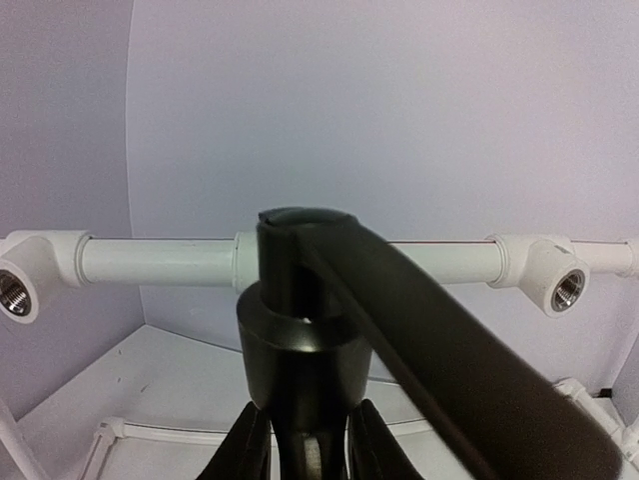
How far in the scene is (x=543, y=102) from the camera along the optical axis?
446 millimetres

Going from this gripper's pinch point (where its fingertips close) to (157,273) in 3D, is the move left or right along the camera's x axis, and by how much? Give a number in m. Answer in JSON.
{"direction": "left", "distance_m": 0.078}

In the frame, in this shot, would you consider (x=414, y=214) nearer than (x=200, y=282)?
No

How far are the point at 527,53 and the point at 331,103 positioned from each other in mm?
350

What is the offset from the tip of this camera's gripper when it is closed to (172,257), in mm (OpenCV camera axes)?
(-70, -44, 70)

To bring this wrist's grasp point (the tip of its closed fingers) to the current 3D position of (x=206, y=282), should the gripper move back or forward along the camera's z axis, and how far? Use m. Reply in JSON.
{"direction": "forward", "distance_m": 0.073}

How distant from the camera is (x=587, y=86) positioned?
0.411 metres

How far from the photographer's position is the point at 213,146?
61.5 centimetres

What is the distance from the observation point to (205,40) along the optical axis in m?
0.561

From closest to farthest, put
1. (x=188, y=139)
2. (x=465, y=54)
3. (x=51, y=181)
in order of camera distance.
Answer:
(x=465, y=54) < (x=51, y=181) < (x=188, y=139)

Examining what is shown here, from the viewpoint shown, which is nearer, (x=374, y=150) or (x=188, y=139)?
(x=374, y=150)

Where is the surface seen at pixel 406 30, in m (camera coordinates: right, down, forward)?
(0.155, -0.344, 0.476)

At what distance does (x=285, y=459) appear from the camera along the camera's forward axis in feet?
0.274

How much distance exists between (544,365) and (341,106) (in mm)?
644

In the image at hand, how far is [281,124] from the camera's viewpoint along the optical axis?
1.880 ft

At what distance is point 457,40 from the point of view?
45.9 centimetres

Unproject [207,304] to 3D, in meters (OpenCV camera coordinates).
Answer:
(-0.230, 0.139, 0.719)

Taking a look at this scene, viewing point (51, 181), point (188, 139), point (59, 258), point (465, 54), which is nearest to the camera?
point (59, 258)

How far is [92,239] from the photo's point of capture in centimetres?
16.5

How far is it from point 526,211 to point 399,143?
9.73 inches

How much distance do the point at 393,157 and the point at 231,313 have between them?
0.454m

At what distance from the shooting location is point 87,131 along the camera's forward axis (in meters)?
0.553

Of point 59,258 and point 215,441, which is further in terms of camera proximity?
point 215,441

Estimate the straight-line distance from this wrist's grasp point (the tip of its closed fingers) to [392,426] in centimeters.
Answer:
50.7

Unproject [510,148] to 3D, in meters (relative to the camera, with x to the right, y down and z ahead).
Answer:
(0.324, -0.151, 0.484)

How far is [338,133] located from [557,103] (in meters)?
0.384
